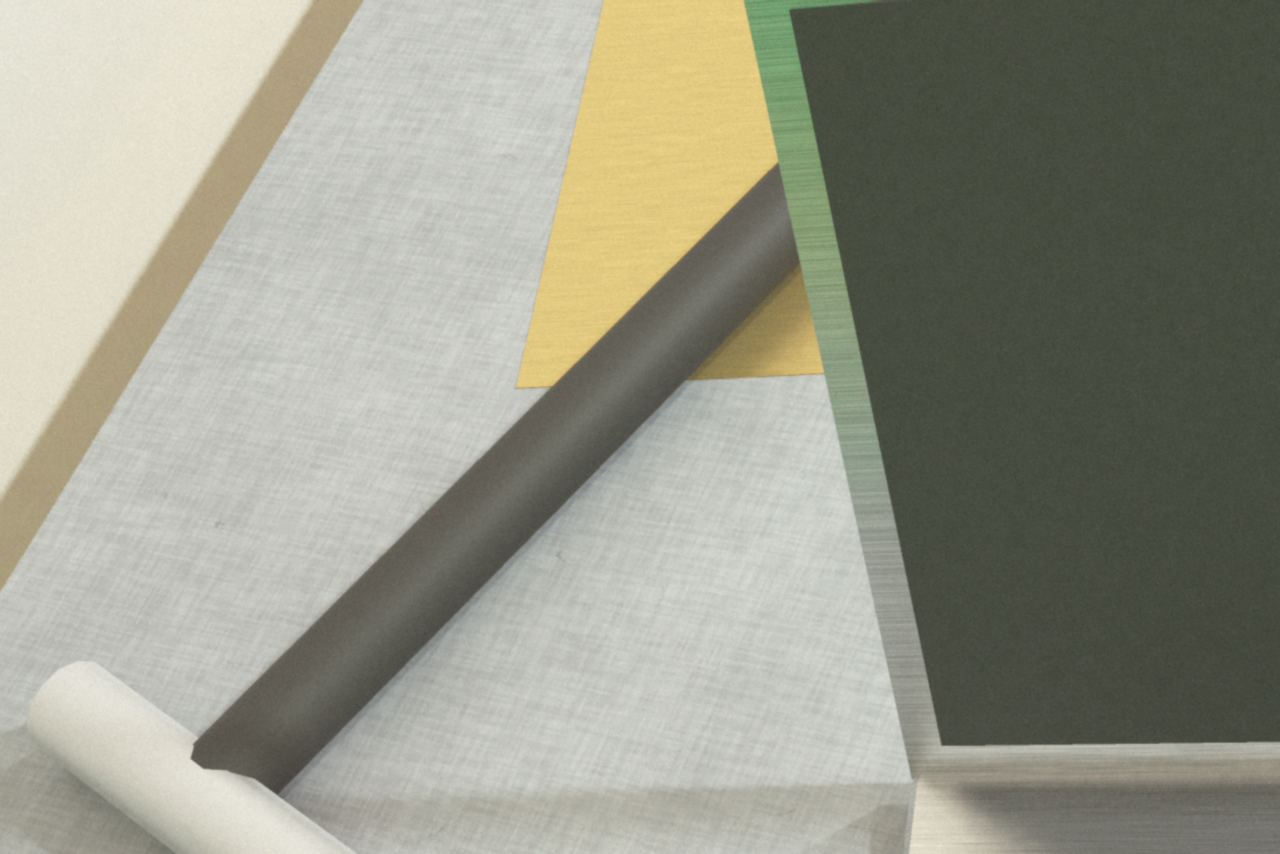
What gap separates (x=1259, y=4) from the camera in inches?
24.32

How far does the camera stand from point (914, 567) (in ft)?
2.368

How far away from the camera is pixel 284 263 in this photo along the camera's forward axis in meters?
0.946

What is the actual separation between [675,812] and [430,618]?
0.087m

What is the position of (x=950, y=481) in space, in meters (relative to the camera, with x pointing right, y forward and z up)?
(0.069, 0.705, -0.012)

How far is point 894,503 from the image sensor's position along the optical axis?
71.2 cm

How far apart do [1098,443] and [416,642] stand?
0.213 m

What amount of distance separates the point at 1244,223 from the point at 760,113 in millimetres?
303

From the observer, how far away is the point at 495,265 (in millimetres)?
923

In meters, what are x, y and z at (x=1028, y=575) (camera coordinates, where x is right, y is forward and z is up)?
(0.087, 0.716, -0.033)

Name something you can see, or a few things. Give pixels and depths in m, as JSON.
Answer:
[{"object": "hammer", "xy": [413, 575], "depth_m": 0.823}]

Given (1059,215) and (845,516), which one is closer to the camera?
(1059,215)

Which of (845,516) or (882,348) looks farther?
(845,516)

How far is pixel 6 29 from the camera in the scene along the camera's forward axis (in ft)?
3.151

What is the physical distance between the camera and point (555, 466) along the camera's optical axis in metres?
0.840

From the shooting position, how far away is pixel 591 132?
0.947m

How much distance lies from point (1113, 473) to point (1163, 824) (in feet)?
0.304

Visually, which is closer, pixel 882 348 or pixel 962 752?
pixel 882 348
